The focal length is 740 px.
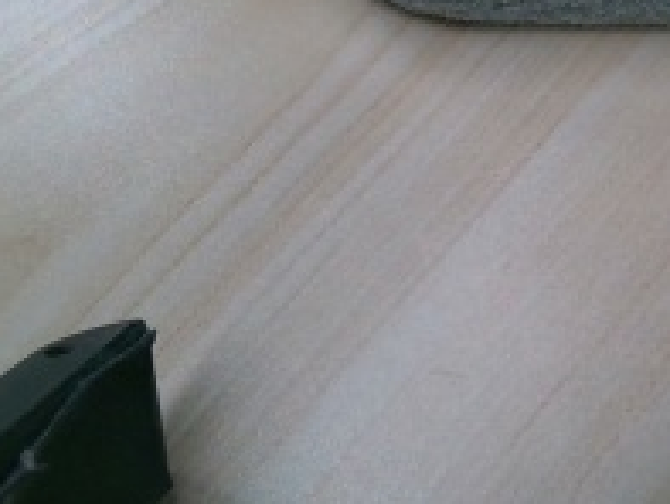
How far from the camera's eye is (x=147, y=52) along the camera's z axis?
13.9 cm

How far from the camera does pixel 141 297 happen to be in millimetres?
114

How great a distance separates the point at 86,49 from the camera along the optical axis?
0.460ft

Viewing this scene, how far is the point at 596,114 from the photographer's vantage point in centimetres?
12.1

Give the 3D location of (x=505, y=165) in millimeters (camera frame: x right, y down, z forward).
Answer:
(28, -14, 118)

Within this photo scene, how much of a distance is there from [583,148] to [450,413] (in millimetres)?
50

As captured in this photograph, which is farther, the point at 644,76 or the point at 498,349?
the point at 644,76

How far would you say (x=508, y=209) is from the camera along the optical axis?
11.4 cm

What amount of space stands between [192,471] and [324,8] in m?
0.09

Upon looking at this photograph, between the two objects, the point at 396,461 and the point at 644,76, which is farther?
the point at 644,76

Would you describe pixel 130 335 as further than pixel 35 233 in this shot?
No

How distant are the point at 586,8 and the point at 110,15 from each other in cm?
8.6

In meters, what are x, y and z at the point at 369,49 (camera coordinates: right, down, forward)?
(0.007, -0.036, 0.134)

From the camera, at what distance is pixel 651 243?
0.11 metres

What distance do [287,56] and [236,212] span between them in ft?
0.11

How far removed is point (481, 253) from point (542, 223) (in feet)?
0.04

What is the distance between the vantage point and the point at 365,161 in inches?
4.79

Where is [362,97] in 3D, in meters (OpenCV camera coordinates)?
(0.005, -0.026, 0.128)

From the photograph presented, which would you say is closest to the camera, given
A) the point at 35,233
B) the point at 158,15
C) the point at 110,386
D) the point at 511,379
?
the point at 110,386

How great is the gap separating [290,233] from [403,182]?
20 mm

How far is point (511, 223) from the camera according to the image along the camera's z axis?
113mm

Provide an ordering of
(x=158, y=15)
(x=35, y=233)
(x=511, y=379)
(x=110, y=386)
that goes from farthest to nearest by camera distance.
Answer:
(x=158, y=15), (x=35, y=233), (x=511, y=379), (x=110, y=386)

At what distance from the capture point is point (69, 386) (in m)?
0.07
